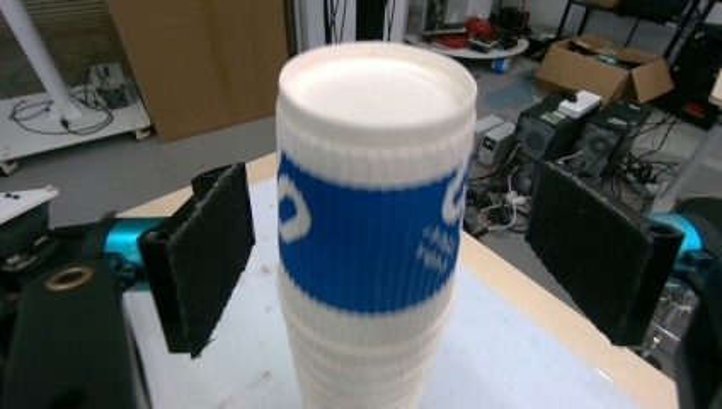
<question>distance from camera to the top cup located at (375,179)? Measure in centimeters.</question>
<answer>9.6 centimeters</answer>
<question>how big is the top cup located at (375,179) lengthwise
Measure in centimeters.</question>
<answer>9.3 centimeters</answer>
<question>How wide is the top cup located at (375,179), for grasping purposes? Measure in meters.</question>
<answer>0.053 meters</answer>
